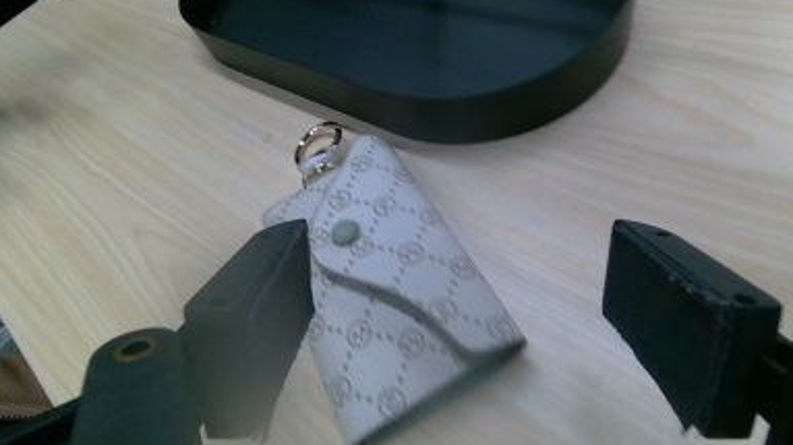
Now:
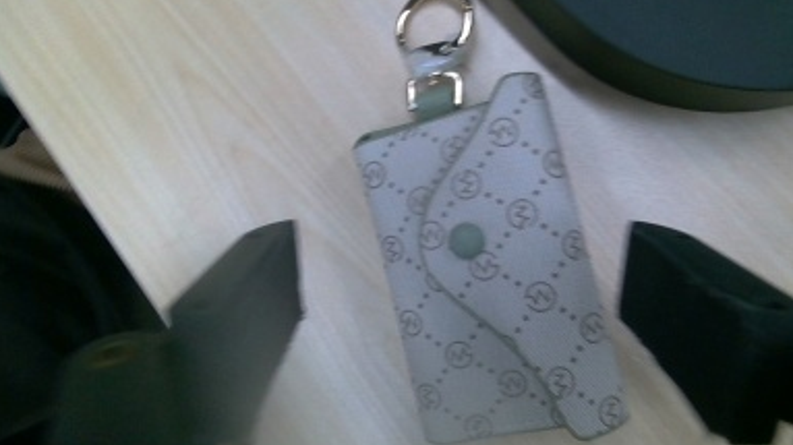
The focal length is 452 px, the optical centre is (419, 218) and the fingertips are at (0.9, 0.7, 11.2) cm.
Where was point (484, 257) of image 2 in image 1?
[361, 240]
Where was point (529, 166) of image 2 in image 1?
[383, 177]
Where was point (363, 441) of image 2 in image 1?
out of view
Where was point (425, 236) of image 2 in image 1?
[313, 240]
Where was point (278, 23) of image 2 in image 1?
[212, 180]
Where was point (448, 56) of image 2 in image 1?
[326, 152]
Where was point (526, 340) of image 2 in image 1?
[407, 286]
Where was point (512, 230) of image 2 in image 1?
[379, 217]
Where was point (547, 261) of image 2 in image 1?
[411, 230]
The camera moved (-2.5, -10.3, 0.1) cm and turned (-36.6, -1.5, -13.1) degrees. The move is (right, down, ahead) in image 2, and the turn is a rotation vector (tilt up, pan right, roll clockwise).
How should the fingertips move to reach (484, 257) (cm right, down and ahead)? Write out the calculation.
In image 1: (361, 240)
Lens distortion: small
With the camera's turn undone = (361, 240) rotated by (36.6, 1.5, 13.1) degrees = (397, -98)
Disparity in y = -98 - 257 = -355 px
Pixels from centre = -98 - 218 = -316 px
Depth = (focal length * move down - pixels from centre * move ahead) / disparity = (452 * (-10.3) - (-316) * 0.1) / (-355) = (-4655.6 - (-31.6)) / (-355) = -4624 / (-355) = 13.0 cm
Right of the camera = (x - centre x) * depth / focal length = (484 - 419) * 13.0 / 452 = 1.9 cm
Down from the camera = (y - centre y) * depth / focal length = (257 - 218) * 13.0 / 452 = 1.1 cm
From the fingertips = (right, down, depth) - fingertips = (1.9, 1.1, 13.0) - (0.9, 0.7, 11.2) = (1.0, 0.4, 1.8) cm
Between the fingers? no
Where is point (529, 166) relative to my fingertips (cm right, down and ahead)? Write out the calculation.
In image 1: (383, 177)
Lens distortion: small
With the camera's turn undone = (383, 177) rotated by (36.6, 1.5, 13.1) degrees = (440, -192)
Disparity in y = -192 - 166 = -358 px
Pixels from centre = -192 - 218 = -410 px
Depth = (focal length * move down - pixels from centre * move ahead) / disparity = (452 * (-10.3) - (-410) * 0.1) / (-358) = (-4655.6 - (-41)) / (-358) = -4614.6 / (-358) = 12.9 cm
Right of the camera = (x - centre x) * depth / focal length = (529 - 419) * 12.9 / 452 = 3.1 cm
Down from the camera = (y - centre y) * depth / focal length = (166 - 218) * 12.9 / 452 = -1.5 cm
From the fingertips = (right, down, depth) - fingertips = (3.1, -1.5, 12.9) - (0.9, 0.7, 11.2) = (2.2, -2.2, 1.7) cm
Between the fingers? no
